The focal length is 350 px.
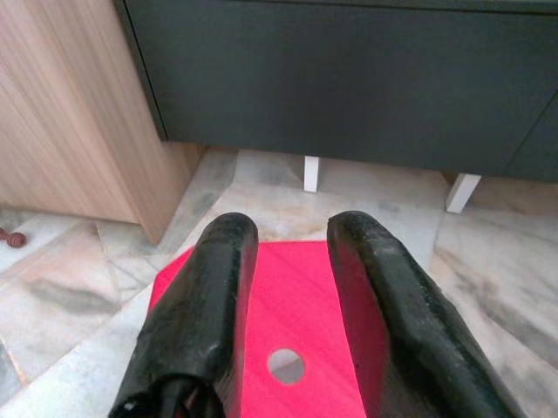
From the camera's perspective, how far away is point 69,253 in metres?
0.924

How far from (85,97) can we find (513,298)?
0.991 metres

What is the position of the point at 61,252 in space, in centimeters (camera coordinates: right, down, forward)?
(-56.6, 12.1, 92.9)

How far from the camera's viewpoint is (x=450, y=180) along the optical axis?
105.6 cm

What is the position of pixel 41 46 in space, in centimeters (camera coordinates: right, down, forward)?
(-34.9, -23.8, 52.4)

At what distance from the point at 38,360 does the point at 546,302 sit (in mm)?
1132

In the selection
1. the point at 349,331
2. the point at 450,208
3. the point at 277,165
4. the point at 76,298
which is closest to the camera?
the point at 349,331

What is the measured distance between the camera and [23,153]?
740mm

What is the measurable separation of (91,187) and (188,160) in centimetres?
30.8

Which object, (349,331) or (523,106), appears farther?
(523,106)

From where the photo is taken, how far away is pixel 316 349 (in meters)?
0.309

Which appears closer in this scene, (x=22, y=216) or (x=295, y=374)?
(x=295, y=374)

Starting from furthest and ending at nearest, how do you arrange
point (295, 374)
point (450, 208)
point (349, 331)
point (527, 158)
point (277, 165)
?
point (277, 165) → point (450, 208) → point (527, 158) → point (295, 374) → point (349, 331)

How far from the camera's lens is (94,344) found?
76.8 centimetres

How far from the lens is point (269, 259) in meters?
0.369

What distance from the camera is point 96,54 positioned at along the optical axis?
62.0 cm

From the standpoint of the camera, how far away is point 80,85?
0.595 meters

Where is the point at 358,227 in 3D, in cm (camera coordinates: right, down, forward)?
(1.9, 0.5, 8.3)

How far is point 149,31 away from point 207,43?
0.368ft

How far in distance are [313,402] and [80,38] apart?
63.5 centimetres

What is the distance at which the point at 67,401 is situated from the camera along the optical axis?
2.284ft

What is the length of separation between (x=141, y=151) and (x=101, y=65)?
208 mm

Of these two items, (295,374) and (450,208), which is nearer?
(295,374)
